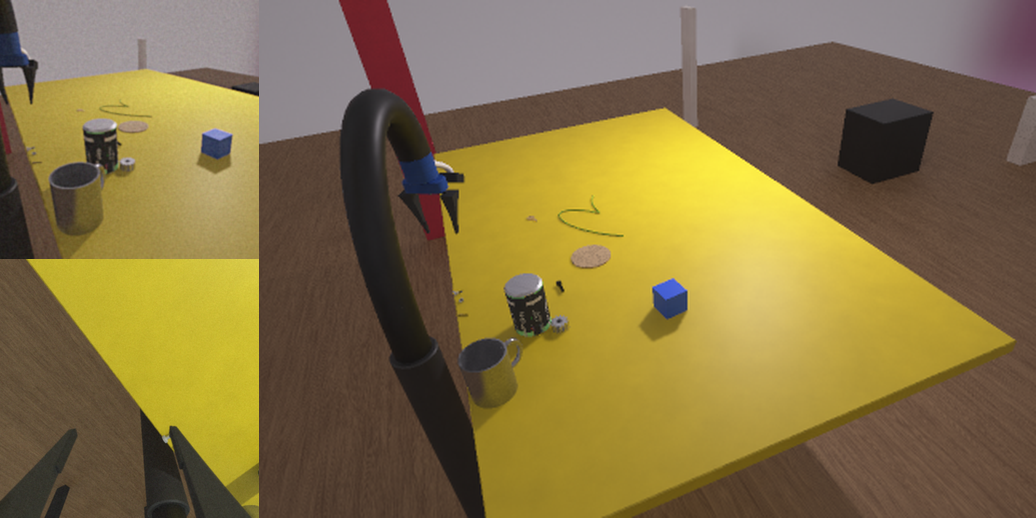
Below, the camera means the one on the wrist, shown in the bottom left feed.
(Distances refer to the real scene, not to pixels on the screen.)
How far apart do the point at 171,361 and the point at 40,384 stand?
113.5 centimetres

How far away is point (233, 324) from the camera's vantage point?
171 millimetres

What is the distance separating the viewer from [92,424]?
1.252 meters

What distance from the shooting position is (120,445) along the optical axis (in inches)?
53.04

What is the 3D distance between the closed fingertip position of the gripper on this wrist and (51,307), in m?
1.015

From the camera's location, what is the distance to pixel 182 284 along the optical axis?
0.156m

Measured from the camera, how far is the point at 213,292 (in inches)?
6.22

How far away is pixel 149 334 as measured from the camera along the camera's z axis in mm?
179

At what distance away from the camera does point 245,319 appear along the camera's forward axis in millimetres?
168

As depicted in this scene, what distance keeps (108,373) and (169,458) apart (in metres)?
0.766

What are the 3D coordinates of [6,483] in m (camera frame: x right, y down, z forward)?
(-1.241, 0.963, 1.604)

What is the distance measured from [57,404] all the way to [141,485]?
119.5 cm

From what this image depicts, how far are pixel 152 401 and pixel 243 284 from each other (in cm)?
16.8

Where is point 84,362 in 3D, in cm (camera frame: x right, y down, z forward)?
(-29.2, -17.2, 102.3)

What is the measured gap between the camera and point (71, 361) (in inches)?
40.32

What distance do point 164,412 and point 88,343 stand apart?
2.831 feet

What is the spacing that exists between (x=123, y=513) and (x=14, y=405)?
1722mm

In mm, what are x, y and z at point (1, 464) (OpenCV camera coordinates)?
(-1185, 704, 1476)

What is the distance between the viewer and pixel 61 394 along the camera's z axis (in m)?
1.135
